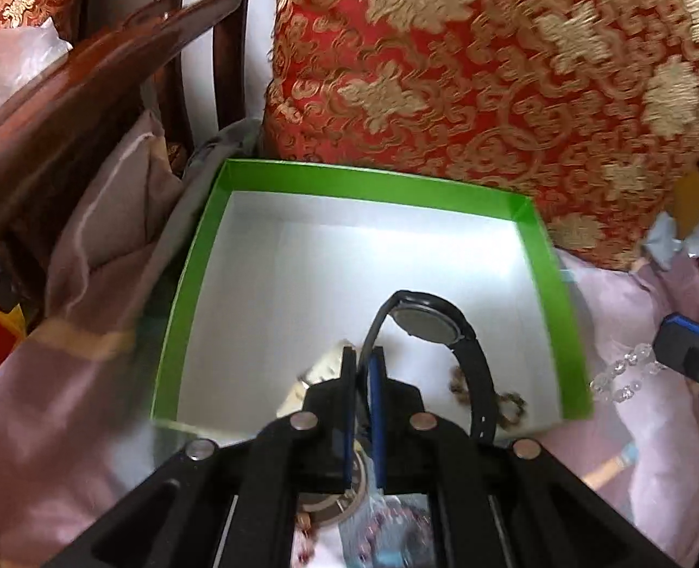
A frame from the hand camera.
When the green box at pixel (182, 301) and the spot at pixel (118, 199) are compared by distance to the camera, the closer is the spot at pixel (118, 199).
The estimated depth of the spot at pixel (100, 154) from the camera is 14.2 cm.
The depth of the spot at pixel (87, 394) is 13.0 cm.
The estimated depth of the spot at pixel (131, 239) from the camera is 17.8 cm.
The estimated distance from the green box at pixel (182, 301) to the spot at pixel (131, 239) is 5.3 cm.
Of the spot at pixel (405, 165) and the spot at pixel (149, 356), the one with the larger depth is the spot at pixel (405, 165).
